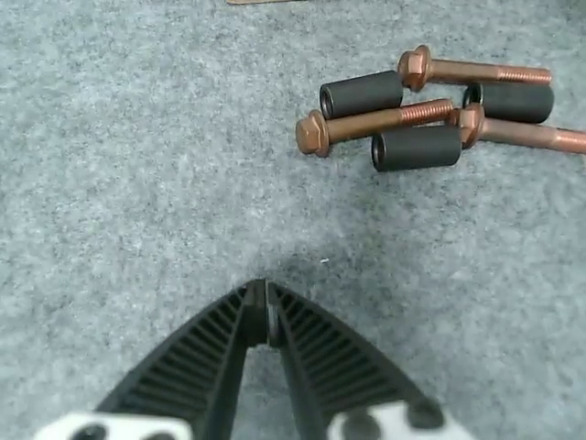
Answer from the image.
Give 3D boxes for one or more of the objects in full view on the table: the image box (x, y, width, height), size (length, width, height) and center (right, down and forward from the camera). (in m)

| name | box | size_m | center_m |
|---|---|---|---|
| black cylindrical sleeve | [371, 126, 90, 46] | [0.036, 0.016, 0.017] | [0.052, -0.029, 0.181] |
| copper flange bolt | [296, 99, 157, 59] | [0.074, 0.018, 0.019] | [0.037, -0.042, 0.185] |
| black cylindrical sleeve | [320, 71, 83, 48] | [0.035, 0.016, 0.018] | [0.030, -0.053, 0.189] |
| black cylindrical sleeve | [463, 82, 91, 42] | [0.036, 0.016, 0.018] | [0.098, -0.052, 0.192] |

